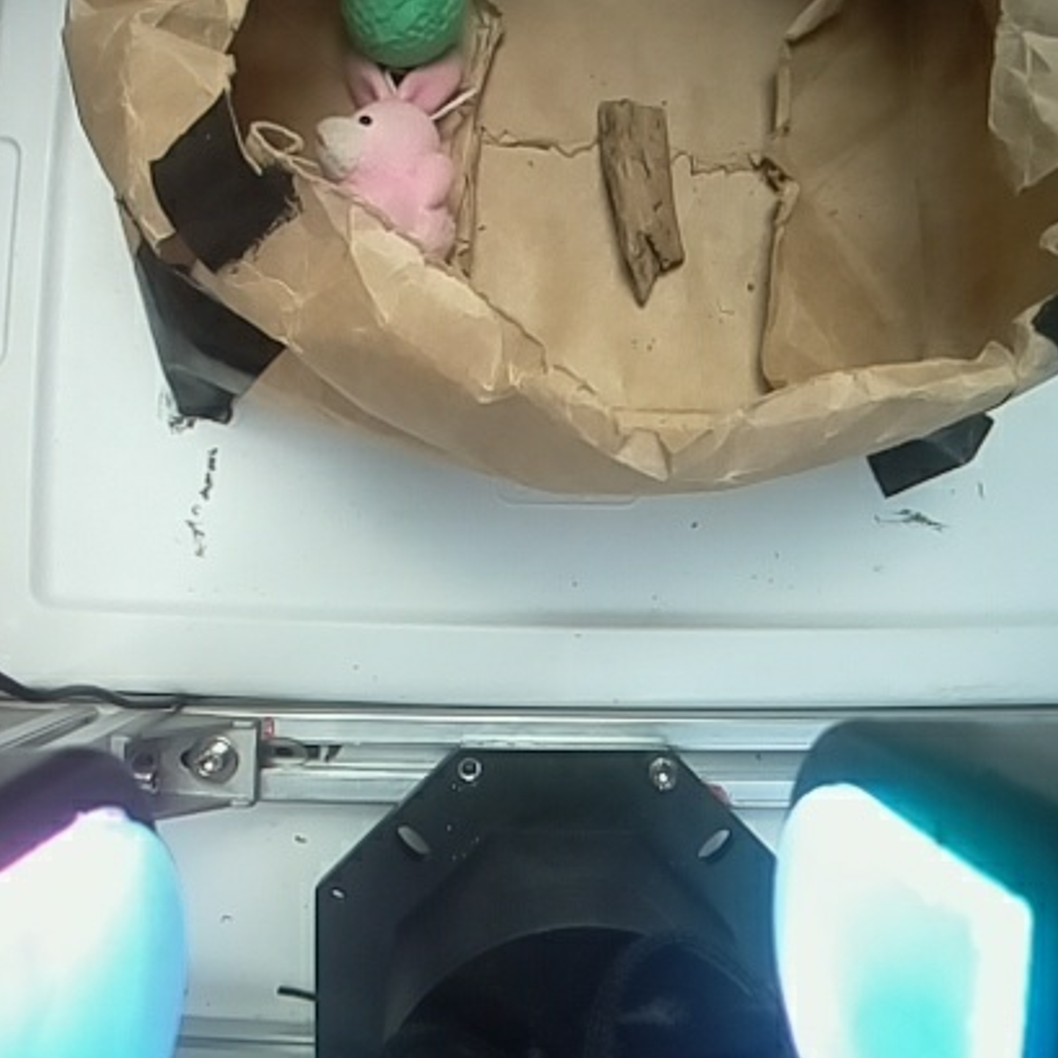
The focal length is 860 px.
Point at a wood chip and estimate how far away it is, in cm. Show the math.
Position in the image: (640, 192)
Edge pixels: (628, 101), (652, 286)
Size in the image = sqrt((652 - 628)^2 + (286 - 101)^2) = 187 px
Real size ≈ 6.2 cm
Distance from the camera = focal length * real size / size in the image = 860 * 6.2 / 187 = 28.5 cm
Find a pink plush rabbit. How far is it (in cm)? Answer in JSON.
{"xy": [397, 161], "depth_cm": 25.0}
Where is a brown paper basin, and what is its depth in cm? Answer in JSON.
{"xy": [513, 399], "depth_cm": 15.5}
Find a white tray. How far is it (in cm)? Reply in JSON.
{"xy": [565, 567], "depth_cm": 27.8}
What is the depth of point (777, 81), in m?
0.284
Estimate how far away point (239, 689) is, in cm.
27.6
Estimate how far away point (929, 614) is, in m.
0.274
